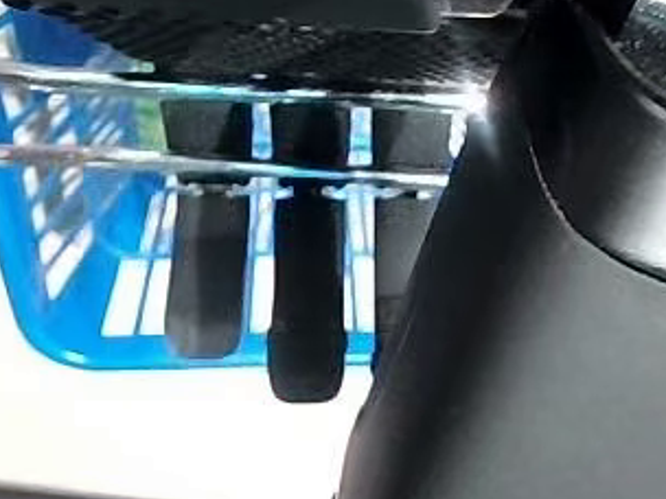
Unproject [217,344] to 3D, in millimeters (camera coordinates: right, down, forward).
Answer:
(-28, 24, 178)

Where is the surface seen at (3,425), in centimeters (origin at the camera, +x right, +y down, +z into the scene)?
(-27.0, 14.6, 60.5)

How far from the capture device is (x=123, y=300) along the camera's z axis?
413 millimetres

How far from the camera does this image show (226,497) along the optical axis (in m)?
0.72

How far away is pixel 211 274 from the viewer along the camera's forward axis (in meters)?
0.17

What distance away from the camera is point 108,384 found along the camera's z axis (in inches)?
24.42

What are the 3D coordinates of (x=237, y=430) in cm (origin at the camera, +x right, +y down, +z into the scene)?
(-9.1, 17.5, 69.2)

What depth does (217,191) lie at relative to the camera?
0.17m

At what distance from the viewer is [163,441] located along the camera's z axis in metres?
0.67

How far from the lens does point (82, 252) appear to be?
396mm

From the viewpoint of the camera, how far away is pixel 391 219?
175mm

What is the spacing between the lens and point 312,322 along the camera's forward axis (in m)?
0.17
